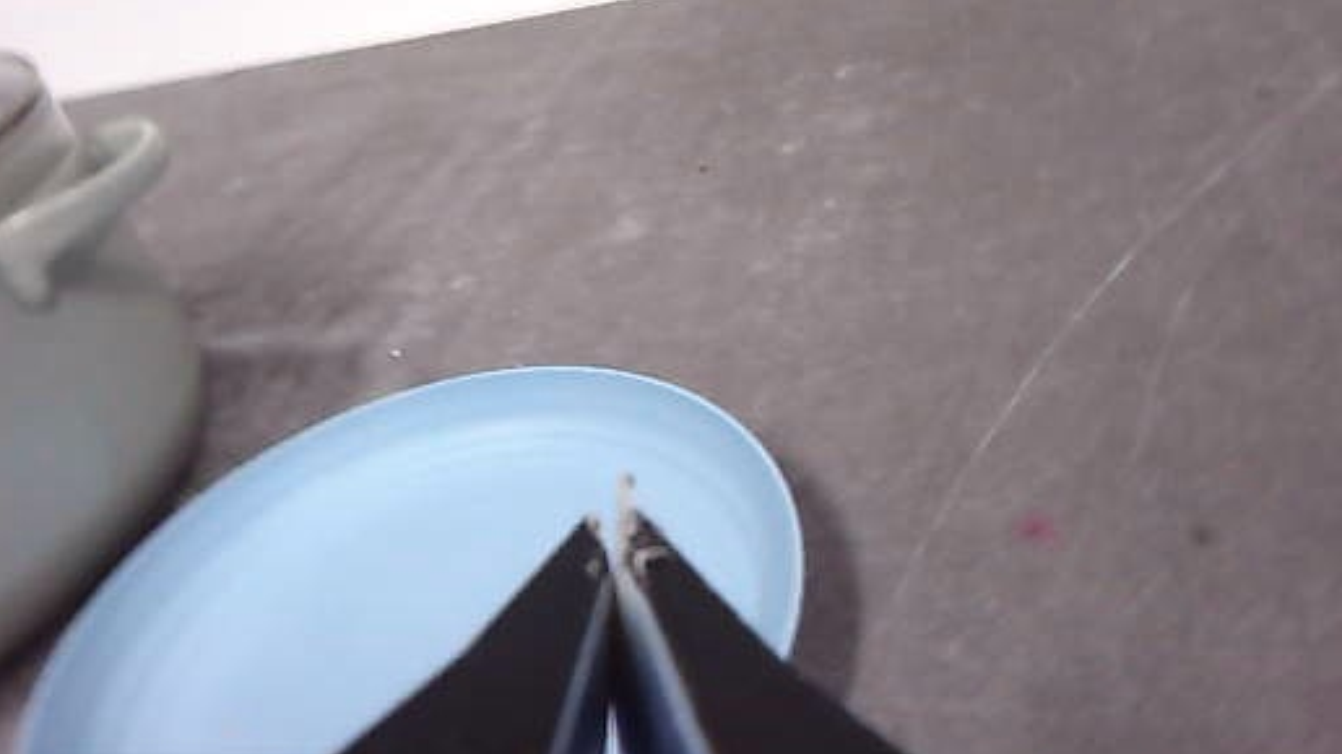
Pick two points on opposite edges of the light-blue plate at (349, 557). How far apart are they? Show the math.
Physical span ≈ 19.8 cm
Edges: (54, 651), (780, 476)
Span in pixels = sqrt((780 - 54)^2 + (651 - 476)^2) = 747 px
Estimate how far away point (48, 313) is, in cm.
33.7
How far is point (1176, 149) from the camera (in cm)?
43.4
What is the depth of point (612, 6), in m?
0.788
